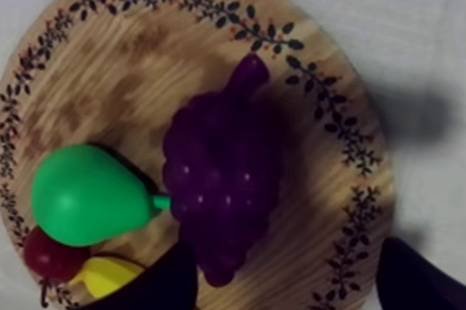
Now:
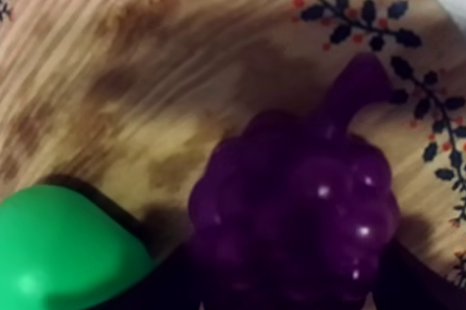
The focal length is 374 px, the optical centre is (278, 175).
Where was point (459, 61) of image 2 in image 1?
[329, 54]
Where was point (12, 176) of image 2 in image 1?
[57, 146]
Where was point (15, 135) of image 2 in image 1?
[63, 117]
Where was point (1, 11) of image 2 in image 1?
[60, 36]
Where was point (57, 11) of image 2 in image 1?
[97, 37]
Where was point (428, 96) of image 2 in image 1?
[311, 78]
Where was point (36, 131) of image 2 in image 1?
[79, 113]
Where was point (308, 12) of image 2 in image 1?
[238, 35]
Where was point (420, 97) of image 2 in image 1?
[307, 79]
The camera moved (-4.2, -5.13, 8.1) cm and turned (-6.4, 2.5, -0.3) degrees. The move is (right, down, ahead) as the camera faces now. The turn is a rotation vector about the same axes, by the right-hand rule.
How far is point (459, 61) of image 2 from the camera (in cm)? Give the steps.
In image 1: (329, 54)
Lens distortion: too large to triangulate
Estimated depth ≈ 11.4 cm
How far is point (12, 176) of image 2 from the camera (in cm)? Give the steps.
In image 1: (57, 146)
Lens distortion: too large to triangulate
Estimated depth ≈ 15.8 cm
